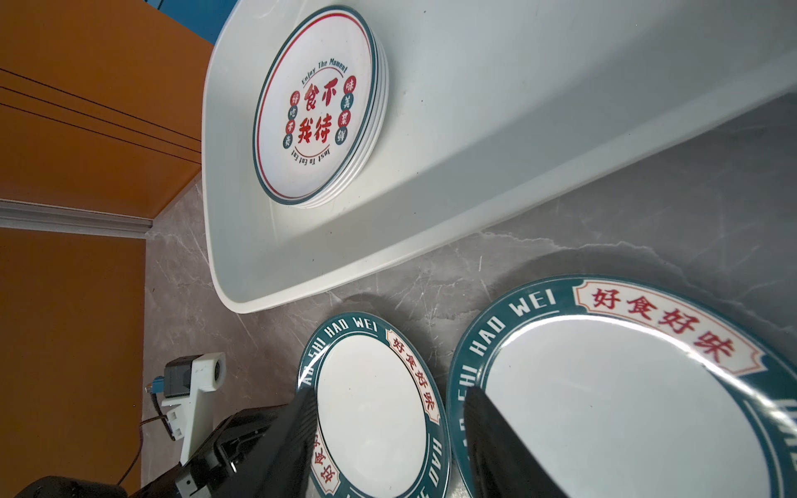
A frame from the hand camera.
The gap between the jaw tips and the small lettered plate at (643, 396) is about 0.16 m.
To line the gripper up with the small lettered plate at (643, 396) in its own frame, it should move 0.14 m to the right and 0.06 m down.
